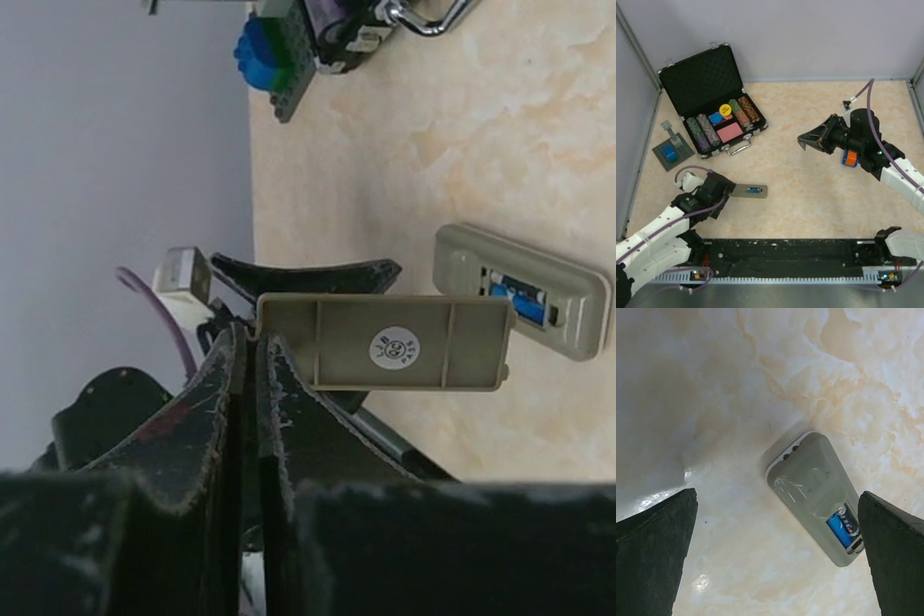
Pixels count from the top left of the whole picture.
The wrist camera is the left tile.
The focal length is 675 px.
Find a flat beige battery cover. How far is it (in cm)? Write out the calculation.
Position in the image: (386, 344)
Opposite edges: (385, 390), (386, 297)
Span in pixels = sqrt((386 - 385)^2 + (390 - 297)^2) = 93 px
Actual span: about 2.2 cm
Depth = focal length * actual span / span in pixels = 675 * 2.2 / 93 = 16.0 cm
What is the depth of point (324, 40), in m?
0.513
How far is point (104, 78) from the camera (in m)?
0.732
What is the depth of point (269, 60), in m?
0.619
